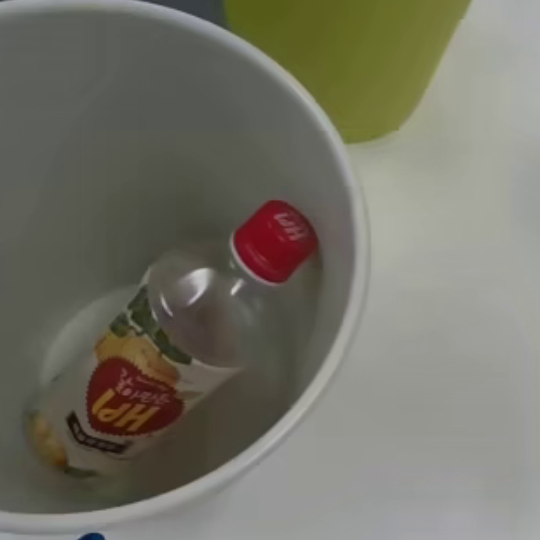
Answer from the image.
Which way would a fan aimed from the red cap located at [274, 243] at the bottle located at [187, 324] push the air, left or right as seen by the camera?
Left.
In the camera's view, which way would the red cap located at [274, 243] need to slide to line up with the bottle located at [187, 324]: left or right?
Left.
